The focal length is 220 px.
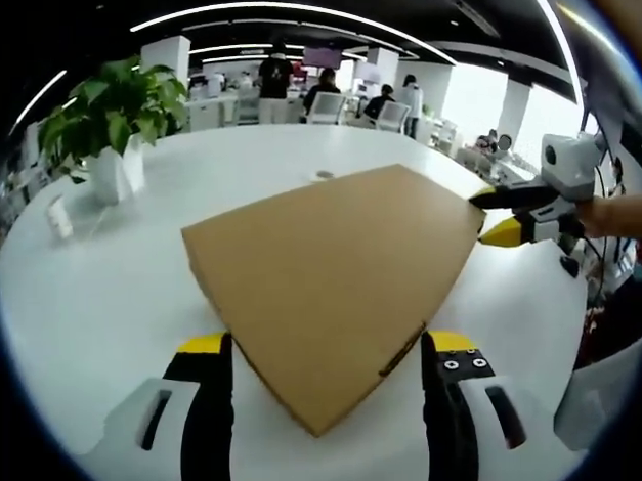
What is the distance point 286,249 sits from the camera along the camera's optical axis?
0.131m

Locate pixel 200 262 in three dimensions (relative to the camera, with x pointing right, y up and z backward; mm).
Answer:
(-72, -13, -114)

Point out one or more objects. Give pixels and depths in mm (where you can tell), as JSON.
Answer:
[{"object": "flat brown cardboard shoe box", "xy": [328, 276], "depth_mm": 120}, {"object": "round white table", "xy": [108, 292]}, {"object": "potted green plant", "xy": [108, 123]}, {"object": "small white cup", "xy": [59, 215]}]

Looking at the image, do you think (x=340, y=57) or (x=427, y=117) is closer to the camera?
(x=340, y=57)

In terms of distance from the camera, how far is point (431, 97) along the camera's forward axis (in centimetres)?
424.5

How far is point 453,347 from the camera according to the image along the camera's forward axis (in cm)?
8.0

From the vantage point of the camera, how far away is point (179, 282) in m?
0.205

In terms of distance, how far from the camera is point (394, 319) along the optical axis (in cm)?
10.2

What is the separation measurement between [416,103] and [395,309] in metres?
3.595

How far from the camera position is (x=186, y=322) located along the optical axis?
17.2 centimetres

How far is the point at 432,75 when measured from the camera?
3.934m

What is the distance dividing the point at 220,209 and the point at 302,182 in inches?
6.59

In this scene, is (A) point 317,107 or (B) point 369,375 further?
(A) point 317,107

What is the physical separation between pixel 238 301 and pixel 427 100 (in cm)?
636.8

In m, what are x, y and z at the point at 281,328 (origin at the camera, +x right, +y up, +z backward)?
(-0.019, -0.040, -0.094)

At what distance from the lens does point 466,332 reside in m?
0.191

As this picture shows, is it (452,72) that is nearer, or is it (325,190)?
(325,190)

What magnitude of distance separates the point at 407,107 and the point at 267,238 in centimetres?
327.4
